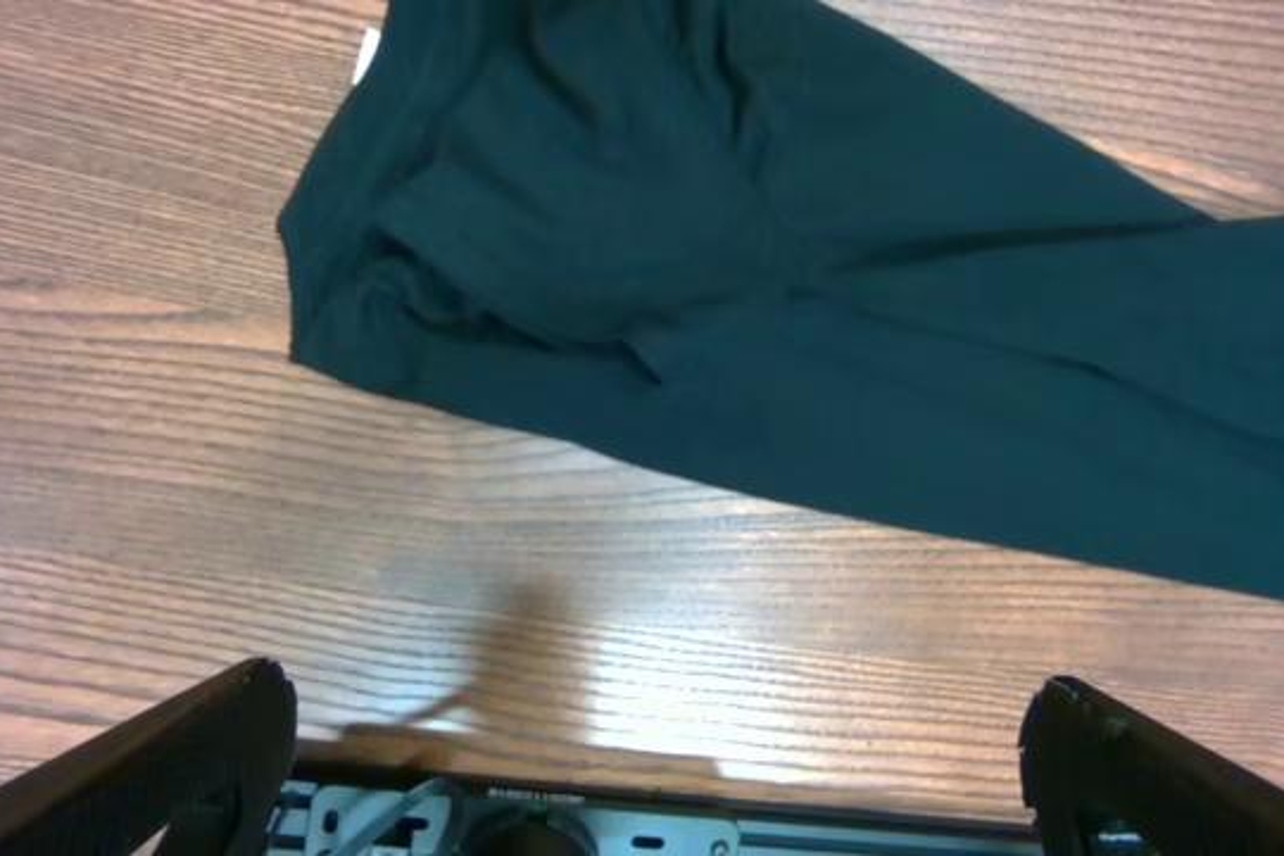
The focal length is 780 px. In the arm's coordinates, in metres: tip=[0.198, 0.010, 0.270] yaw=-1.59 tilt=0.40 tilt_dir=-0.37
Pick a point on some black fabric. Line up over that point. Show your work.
Black fabric: at (690, 241)
Going straight down, the gripper lands at: (576, 451)
Gap right in the image ≈ 0.053 m
Gap up in the image ≈ 0.101 m
Image right, in the arm's axes = (cos(yaw), sin(yaw)) = (cos(-1.59), sin(-1.59)) = (-0.019, -1.000)
Image up, in the arm's axes = (-sin(yaw), cos(yaw)) = (1.000, -0.019)
Move = gap right * image right + gap up * image up = 0.053 * (-0.019, -1.000) + 0.101 * (1.000, -0.019) = (0.100, -0.055) m
Target = tip + move = (0.198, 0.010) + (0.100, -0.055) = (0.298, -0.045) m
Distance to move = sqrt(0.100^2 + (-0.055)^2) = 0.114 m
Lined up before moving (within 0.02 m)? 0.114 >= 0.02, so no
